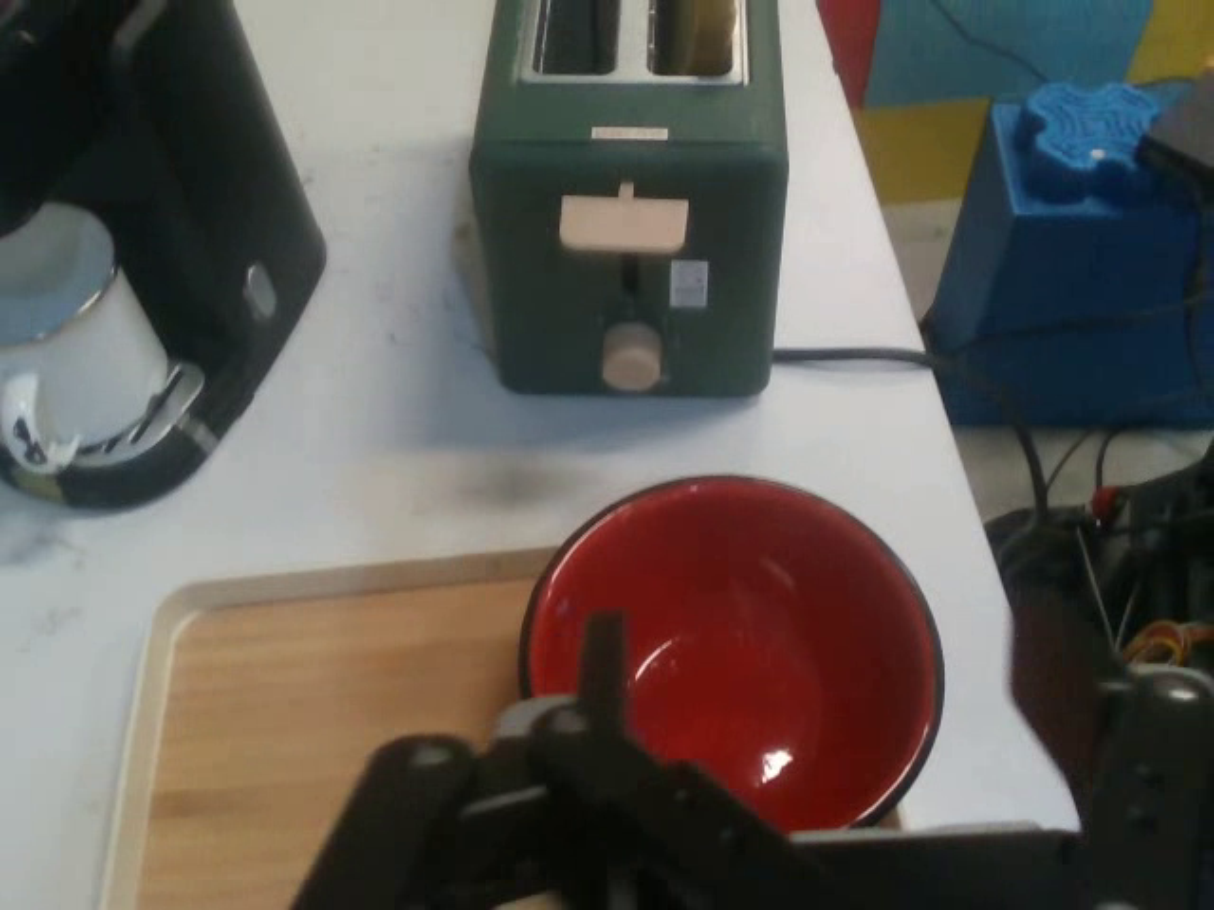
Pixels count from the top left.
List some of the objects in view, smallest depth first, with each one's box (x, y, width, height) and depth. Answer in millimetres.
1. green toaster: [470, 0, 319, 396]; 444 mm
2. black coffee maker: [0, 0, 324, 508]; 472 mm
3. red bowl: [520, 478, 423, 354]; 480 mm
4. wooden tray: [102, 552, 448, 358]; 480 mm
5. white mug: [0, 203, 169, 271]; 499 mm
6. blue box: [926, 83, 288, 344]; 1038 mm

